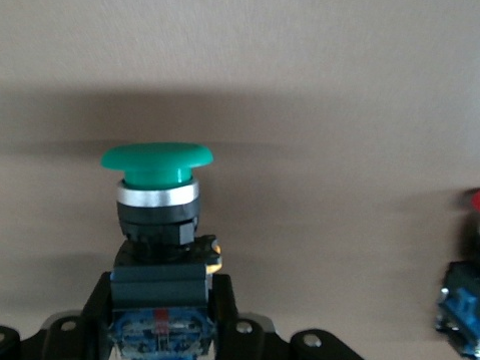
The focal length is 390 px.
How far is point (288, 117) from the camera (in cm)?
16.8
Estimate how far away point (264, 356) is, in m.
0.109
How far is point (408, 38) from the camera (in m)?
0.162
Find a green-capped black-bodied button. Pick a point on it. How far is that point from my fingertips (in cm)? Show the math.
Where the fingertips would meet: at (168, 297), depth ~ 16.4 cm
Green-capped black-bodied button: at (152, 164), depth ~ 12.7 cm
Forward = object depth - fingertip depth = 12.7 - 16.4 = -3.7 cm
Right of the fingertips ~ -0.3 cm
Down from the fingertips ~ -5.7 cm
Straight-line distance = sqrt(forward**2 + right**2 + down**2) = sqrt((-3.7)**2 + (-0.3)**2 + (-5.7)**2) = 6.8 cm
